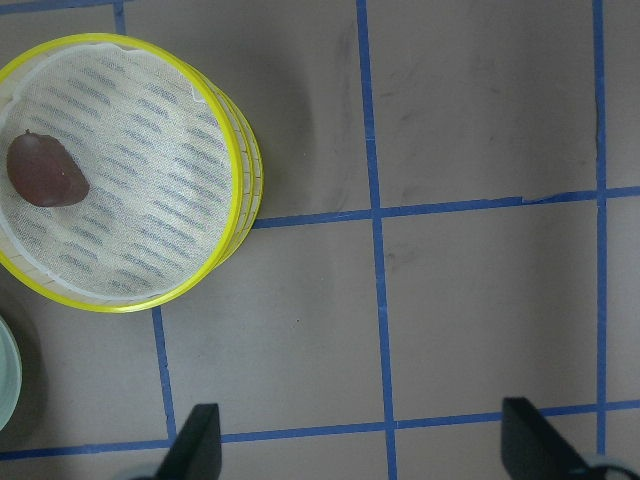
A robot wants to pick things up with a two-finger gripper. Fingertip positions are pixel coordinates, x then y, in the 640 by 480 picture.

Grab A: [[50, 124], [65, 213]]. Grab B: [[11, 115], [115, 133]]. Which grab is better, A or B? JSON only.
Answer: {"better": "A", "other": "slips"}

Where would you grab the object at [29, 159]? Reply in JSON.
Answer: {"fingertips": [[26, 208], [77, 136]]}

